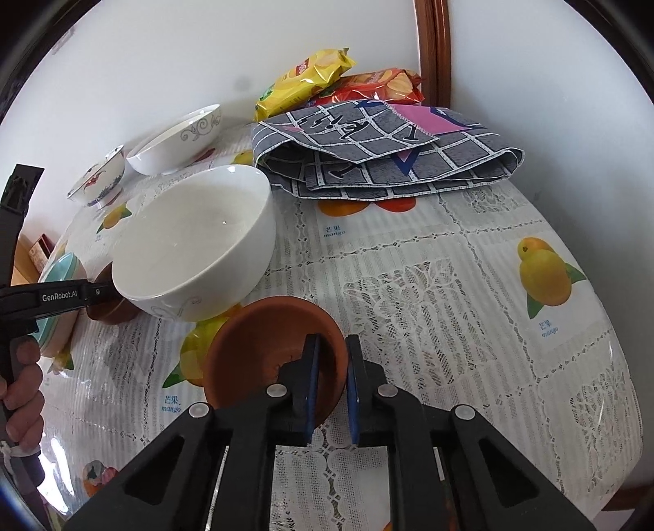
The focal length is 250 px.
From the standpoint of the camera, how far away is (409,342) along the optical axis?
5.24 inches

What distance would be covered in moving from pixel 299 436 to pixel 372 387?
0.104ft

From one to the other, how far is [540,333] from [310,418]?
0.489 feet

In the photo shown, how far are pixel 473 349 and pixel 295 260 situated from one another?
5.24 inches

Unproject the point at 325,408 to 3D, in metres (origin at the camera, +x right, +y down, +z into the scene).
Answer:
(-0.003, 0.055, 0.096)

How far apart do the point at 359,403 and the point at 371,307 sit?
7.9cm

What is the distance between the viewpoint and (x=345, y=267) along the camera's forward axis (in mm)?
171

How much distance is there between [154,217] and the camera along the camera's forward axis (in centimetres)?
16.1

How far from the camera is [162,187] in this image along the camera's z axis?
0.308 m

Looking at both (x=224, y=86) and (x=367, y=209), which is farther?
(x=224, y=86)

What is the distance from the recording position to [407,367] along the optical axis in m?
0.125

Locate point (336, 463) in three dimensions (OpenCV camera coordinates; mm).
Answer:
(2, 91, 99)

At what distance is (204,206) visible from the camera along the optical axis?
0.580ft

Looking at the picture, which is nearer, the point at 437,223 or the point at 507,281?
the point at 507,281

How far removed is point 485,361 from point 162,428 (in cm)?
20.2

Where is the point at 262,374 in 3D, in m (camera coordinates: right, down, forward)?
(-0.038, 0.053, 0.128)

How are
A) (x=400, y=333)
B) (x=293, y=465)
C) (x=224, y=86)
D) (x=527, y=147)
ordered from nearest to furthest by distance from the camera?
(x=293, y=465)
(x=400, y=333)
(x=527, y=147)
(x=224, y=86)

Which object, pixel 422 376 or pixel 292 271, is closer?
pixel 422 376

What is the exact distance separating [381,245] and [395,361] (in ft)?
0.279

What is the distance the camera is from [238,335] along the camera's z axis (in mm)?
123

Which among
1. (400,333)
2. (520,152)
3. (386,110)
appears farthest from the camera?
(386,110)

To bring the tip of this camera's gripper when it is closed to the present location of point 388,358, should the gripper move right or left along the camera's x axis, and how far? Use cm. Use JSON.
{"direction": "right", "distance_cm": 2.9}

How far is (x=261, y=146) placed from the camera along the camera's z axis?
0.177m

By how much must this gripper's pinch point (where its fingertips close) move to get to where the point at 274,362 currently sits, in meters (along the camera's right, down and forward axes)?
(-0.033, 0.010, 0.002)

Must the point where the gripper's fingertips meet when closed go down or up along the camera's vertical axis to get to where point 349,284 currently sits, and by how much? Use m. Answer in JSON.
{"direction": "up", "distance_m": 0.033}

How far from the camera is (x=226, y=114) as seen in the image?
426 mm

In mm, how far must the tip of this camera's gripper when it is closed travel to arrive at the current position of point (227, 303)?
65
